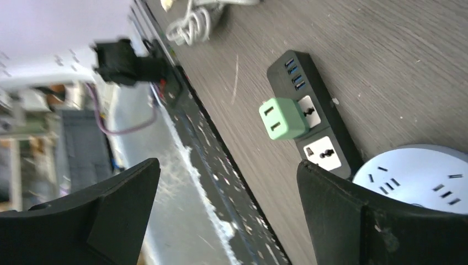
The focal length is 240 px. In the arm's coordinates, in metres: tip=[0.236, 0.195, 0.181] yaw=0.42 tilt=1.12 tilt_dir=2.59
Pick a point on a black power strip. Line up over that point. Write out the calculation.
Black power strip: at (325, 144)
Going straight down, the gripper lands at: (334, 149)
Error right in the image ≈ -0.009 m
Error up in the image ≈ 0.004 m
Image right, in the arm's axes = (cos(yaw), sin(yaw)) = (cos(0.42), sin(0.42)) = (0.913, 0.408)
Image up, in the arm's axes = (-sin(yaw), cos(yaw)) = (-0.408, 0.913)
Move = error right · image right + error up · image up = -0.009 · (0.913, 0.408) + 0.004 · (-0.408, 0.913) = (-0.010, 0.000) m
Target = tip + move = (0.236, 0.195) + (-0.010, 0.000) = (0.226, 0.195) m
Distance to move = √((-0.010)² + 0.000²) = 0.010 m
Lined up before moving (within 0.02 m)? 0.010 < 0.02, so yes
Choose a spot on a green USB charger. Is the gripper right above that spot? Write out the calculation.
Green USB charger: at (281, 114)
Going straight down, the gripper lands at: (334, 149)
Error right in the image ≈ -0.032 m
Error up in the image ≈ 0.035 m
Image right, in the arm's axes = (cos(yaw), sin(yaw)) = (cos(0.42), sin(0.42)) = (0.913, 0.408)
Image up, in the arm's axes = (-sin(yaw), cos(yaw)) = (-0.408, 0.913)
Move = error right · image right + error up · image up = -0.032 · (0.913, 0.408) + 0.035 · (-0.408, 0.913) = (-0.043, 0.019) m
Target = tip + move = (0.236, 0.195) + (-0.043, 0.019) = (0.193, 0.214) m
Distance to move = √((-0.043)² + 0.019²) = 0.047 m
Lined up (within 0.02 m)? 0.047 ≥ 0.02, so no
